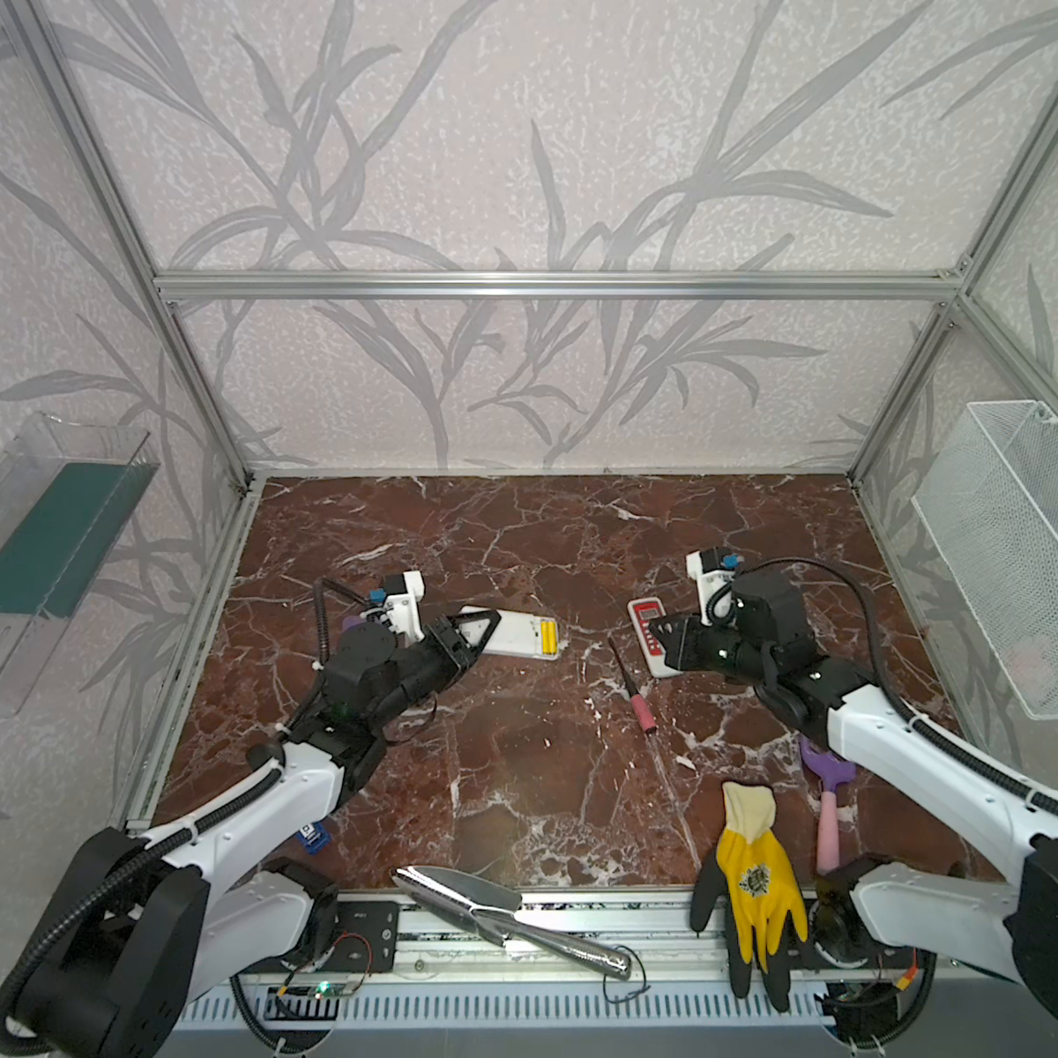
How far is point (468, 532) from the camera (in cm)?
116.3
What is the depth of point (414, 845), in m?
0.827
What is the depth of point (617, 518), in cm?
118.7
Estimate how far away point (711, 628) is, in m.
0.751
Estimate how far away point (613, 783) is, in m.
0.877
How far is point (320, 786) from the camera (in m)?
0.586
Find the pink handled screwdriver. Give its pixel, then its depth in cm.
(640, 704), 93.5 cm
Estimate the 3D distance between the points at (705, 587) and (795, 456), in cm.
63.3
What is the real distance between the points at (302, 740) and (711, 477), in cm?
90.7
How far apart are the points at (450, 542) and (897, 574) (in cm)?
80.1
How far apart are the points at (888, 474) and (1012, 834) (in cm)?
90.5
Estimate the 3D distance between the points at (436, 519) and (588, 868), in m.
0.625
